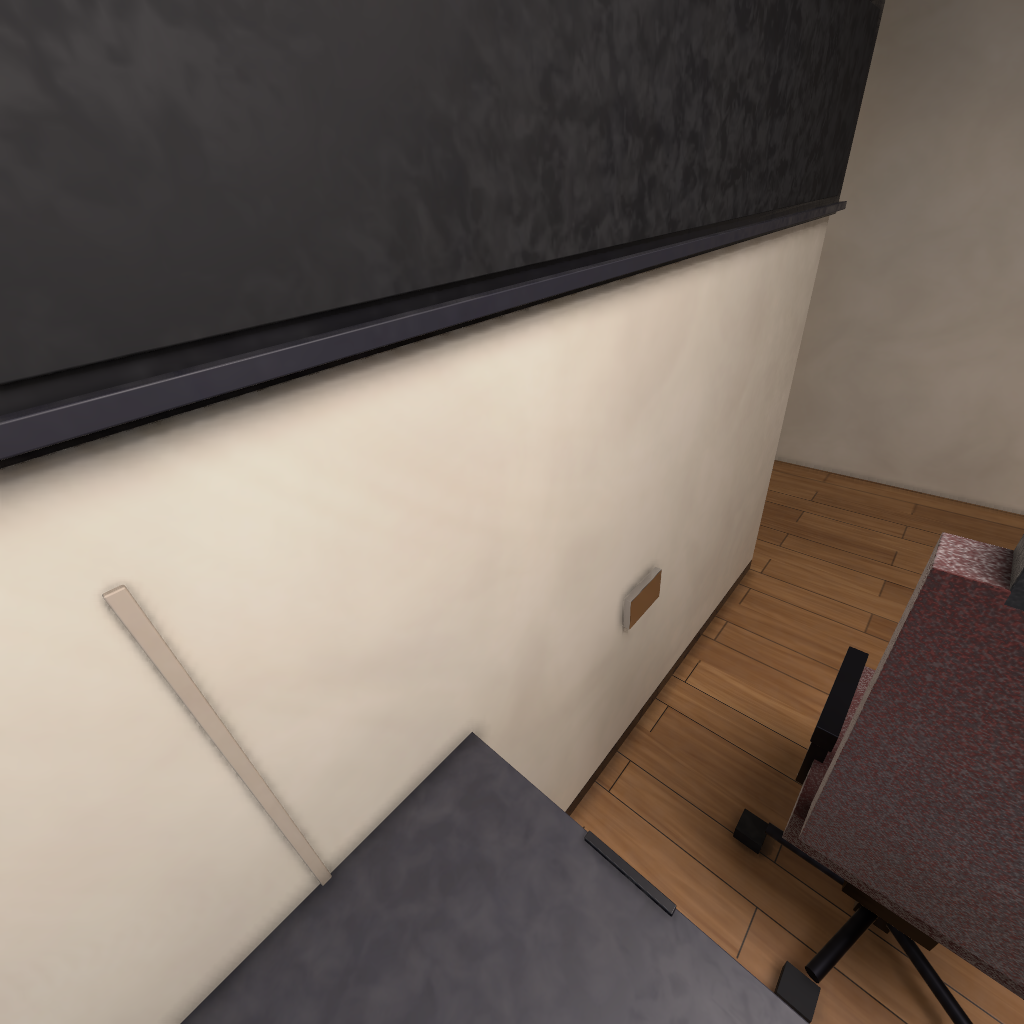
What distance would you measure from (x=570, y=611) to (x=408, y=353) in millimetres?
671

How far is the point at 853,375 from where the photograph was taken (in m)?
2.625

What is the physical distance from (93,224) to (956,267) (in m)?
3.120

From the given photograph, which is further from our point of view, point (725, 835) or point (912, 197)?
point (912, 197)

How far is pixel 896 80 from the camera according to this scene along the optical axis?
204.0cm

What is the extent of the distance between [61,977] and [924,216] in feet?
11.188

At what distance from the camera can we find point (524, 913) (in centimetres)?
64.0

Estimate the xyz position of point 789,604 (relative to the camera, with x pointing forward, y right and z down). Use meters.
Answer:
(2.058, 1.210, 0.403)

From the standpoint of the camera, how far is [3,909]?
40.4 centimetres

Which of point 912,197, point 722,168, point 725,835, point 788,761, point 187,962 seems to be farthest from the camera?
point 912,197

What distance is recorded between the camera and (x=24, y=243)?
285 millimetres

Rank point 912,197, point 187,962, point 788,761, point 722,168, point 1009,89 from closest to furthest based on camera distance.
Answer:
point 187,962 < point 722,168 < point 788,761 < point 1009,89 < point 912,197

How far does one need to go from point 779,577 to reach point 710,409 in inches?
52.13

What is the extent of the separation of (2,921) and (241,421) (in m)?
0.477

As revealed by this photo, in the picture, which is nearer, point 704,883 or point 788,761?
point 704,883

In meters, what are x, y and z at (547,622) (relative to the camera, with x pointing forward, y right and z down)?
(0.956, 0.072, 0.224)

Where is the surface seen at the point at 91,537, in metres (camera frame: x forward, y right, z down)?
(0.370, -0.330, 0.020)

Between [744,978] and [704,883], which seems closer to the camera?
[744,978]

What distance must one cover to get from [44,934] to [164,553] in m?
0.376

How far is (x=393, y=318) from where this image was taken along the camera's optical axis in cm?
46.9

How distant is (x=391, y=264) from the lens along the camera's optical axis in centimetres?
45.9

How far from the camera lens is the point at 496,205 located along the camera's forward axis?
528mm

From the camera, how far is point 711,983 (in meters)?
0.566
